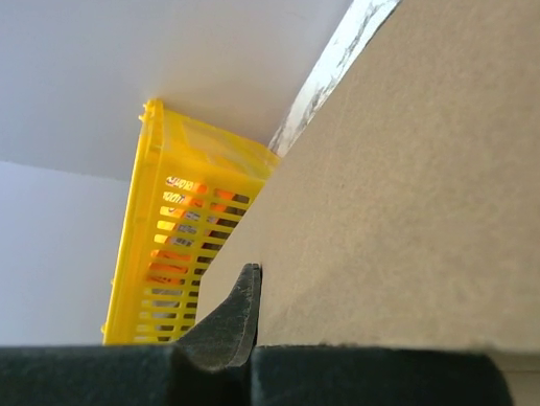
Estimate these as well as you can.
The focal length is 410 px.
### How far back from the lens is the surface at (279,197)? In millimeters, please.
154 millimeters

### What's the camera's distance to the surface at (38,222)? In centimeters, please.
83.2 centimeters

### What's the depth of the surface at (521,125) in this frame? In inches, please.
2.3 inches

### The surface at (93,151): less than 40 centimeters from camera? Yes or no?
no

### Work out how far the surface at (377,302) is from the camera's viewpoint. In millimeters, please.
74 millimeters

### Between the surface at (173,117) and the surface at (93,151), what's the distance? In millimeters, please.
281 millimeters

